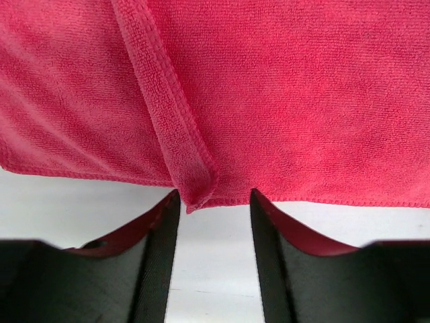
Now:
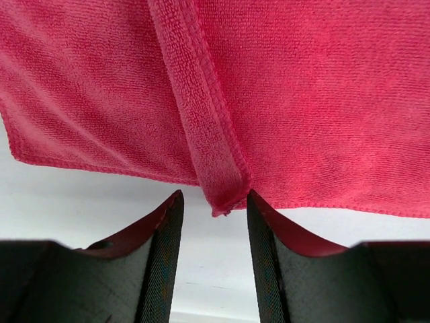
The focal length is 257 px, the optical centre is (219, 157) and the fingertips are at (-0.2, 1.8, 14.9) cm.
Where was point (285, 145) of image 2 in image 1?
[245, 144]
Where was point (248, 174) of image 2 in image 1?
[215, 171]
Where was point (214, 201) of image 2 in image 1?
[187, 198]
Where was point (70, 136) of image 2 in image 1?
[54, 146]
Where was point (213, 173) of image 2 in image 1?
[184, 171]
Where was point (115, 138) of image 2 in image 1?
[96, 145]
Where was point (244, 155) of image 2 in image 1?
[210, 154]
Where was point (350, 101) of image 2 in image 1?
[294, 103]
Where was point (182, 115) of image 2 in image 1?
[153, 120]
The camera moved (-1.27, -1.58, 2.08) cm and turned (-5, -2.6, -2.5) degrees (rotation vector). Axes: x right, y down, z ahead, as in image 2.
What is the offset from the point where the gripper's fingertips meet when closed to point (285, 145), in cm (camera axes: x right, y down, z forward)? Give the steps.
In image 1: (245, 144)
Lens distortion: small
Without the rotation = (245, 144) rotated by (5, 2.6, 2.5) degrees = (258, 123)
Parallax in x = 258 - 285 = -27 px
Pixels from centre = 258 - 219 = 39 px
Depth = (focal length · move right - pixels from centre · move ahead) / parallax = (257 · (-1.27) - 39 · 2.08) / (-27) = (-326.39 - 81.12) / (-27) = -407.51 / (-27) = 15.1 cm
Right of the camera = (x - centre x) · depth / focal length = (285 - 219) · 15.1 / 257 = 3.9 cm
Down from the camera = (y - centre y) · depth / focal length = (145 - 157) · 15.1 / 257 = -0.7 cm
Offset = (right, down, depth) - fingertips = (3.9, -0.7, 15.1) - (-0.2, 1.8, 14.9) = (4.1, -2.5, 0.2) cm
If I closed now, would that point be between the fingertips? no
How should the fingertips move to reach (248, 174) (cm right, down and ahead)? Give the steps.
In image 1: (215, 171)
Lens distortion: small
Without the rotation = (215, 171) rotated by (5, 2.6, 2.5) degrees = (227, 149)
Parallax in y = 149 - 174 = -25 px
Pixels from centre = 149 - 157 = -8 px
Depth = (focal length · move down - pixels from centre · move ahead) / parallax = (257 · (-1.58) - (-8) · 2.08) / (-25) = (-406.06 - (-16.64)) / (-25) = -389.42 / (-25) = 15.6 cm
Right of the camera = (x - centre x) · depth / focal length = (248 - 219) · 15.6 / 257 = 1.8 cm
Down from the camera = (y - centre y) · depth / focal length = (174 - 157) · 15.6 / 257 = 1.0 cm
Offset = (right, down, depth) - fingertips = (1.8, 1.0, 15.6) - (-0.2, 1.8, 14.9) = (2.0, -0.8, 0.7) cm
If I closed now, would that point be between the fingertips? maybe
